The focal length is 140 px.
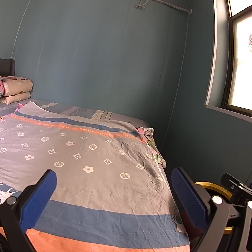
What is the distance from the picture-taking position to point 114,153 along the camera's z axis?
0.750 m

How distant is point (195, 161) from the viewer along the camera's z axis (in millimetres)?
1034

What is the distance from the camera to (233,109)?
874mm

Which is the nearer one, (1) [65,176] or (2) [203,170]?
(1) [65,176]

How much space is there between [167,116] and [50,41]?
203.3 cm

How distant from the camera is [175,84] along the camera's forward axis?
1800mm

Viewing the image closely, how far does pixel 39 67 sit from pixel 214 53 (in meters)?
2.241

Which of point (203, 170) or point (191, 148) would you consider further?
point (191, 148)

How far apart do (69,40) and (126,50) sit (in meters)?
0.836

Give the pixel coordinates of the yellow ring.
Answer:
(211, 186)

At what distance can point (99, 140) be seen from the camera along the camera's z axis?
846 mm

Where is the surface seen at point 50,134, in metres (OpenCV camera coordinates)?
(-0.456, 0.048, 0.787)

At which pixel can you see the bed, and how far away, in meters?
[76, 157], 0.644 meters

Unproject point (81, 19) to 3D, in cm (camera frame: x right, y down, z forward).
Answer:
(-60.7, -155.8, 158.1)

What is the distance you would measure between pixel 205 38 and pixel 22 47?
2625mm

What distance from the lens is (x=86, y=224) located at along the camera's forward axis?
1.025ft

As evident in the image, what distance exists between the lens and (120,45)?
1694 mm

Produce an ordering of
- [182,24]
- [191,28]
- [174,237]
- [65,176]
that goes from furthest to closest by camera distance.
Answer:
[182,24] → [191,28] → [65,176] → [174,237]

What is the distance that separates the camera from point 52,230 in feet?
0.827
